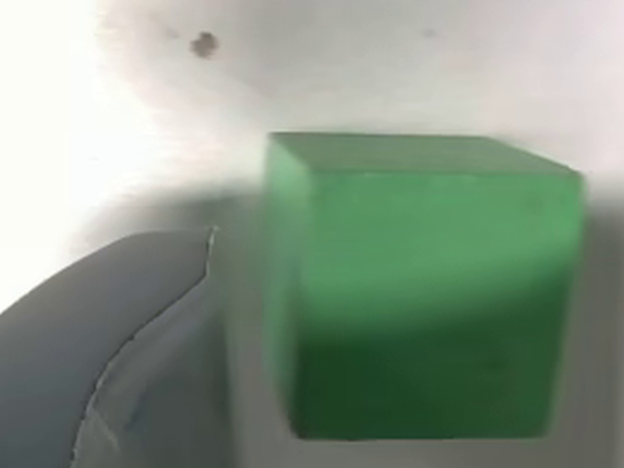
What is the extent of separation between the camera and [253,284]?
0.521 feet

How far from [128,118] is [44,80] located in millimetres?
15

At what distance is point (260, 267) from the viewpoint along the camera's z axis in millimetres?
159

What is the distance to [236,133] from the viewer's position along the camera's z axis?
15.5 centimetres

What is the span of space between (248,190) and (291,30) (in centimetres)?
2.7

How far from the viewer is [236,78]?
0.504 feet

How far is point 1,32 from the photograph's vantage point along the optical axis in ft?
0.479

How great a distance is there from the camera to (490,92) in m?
0.161

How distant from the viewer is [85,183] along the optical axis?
0.502 feet

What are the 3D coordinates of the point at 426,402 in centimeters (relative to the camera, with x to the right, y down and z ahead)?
(1.5, 2.2, 12.3)

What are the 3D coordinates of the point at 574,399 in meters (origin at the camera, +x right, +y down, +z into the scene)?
(0.048, 0.031, 0.175)

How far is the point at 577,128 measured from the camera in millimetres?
165

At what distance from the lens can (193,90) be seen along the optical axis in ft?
0.502

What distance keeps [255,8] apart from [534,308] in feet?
0.215

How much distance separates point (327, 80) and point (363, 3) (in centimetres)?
1.3

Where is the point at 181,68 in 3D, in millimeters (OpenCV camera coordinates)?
(-21, -26, 152)
